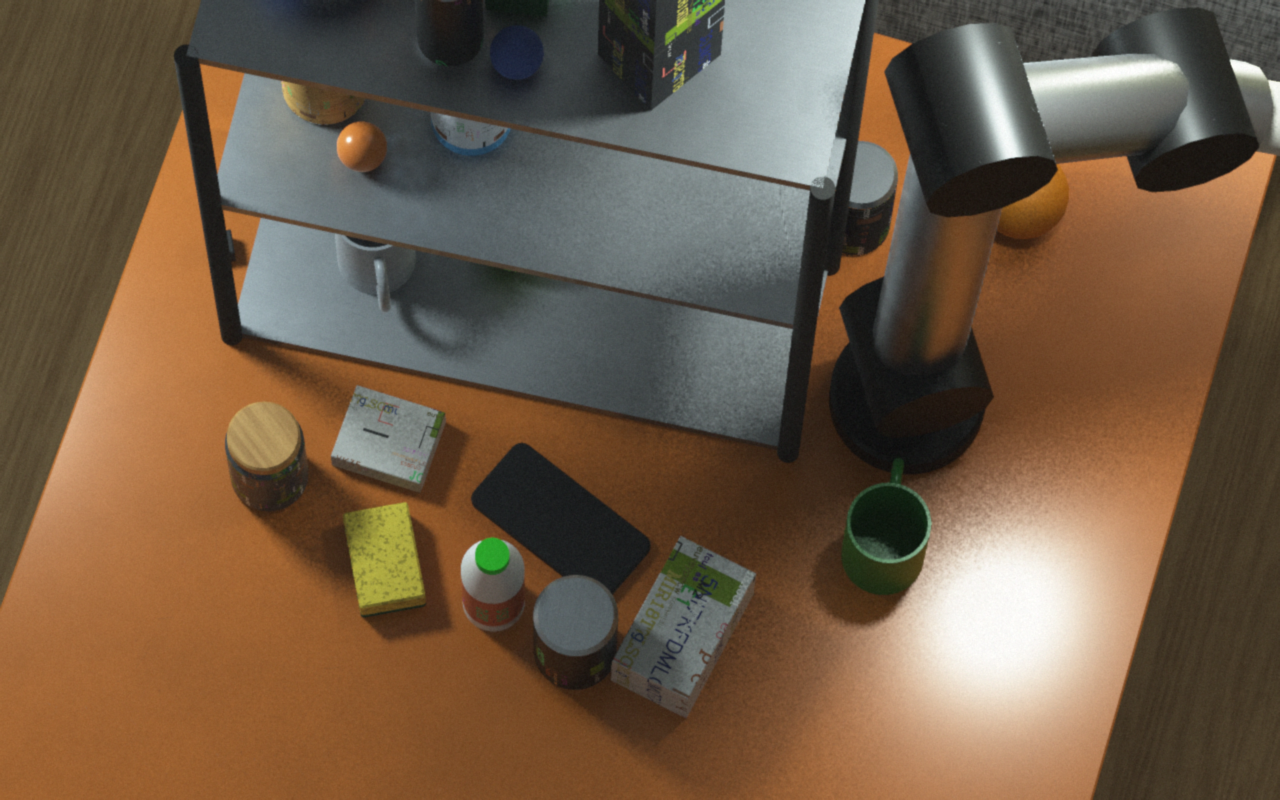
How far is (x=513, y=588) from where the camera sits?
4.515 m

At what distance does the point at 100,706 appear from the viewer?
180.08 inches

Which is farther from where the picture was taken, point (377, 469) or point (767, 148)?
point (377, 469)

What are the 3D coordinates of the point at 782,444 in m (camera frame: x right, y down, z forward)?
(0.127, 0.040, 4.623)

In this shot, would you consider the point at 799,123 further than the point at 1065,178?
No

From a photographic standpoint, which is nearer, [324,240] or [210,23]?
[210,23]

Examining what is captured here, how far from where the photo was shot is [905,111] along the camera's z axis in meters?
4.061

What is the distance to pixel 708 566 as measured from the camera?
456.4 centimetres

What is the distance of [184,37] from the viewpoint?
5.798 meters

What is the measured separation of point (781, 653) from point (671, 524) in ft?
0.509

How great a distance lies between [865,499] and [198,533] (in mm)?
598

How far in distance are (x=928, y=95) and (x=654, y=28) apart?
238 mm

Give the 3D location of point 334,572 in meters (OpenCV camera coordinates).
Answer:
(-0.273, 0.154, 4.620)

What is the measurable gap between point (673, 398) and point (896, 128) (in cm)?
34.1

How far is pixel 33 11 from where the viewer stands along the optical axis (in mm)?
5806

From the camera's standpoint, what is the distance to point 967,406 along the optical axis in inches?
179.23

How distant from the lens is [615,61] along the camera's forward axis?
4082mm
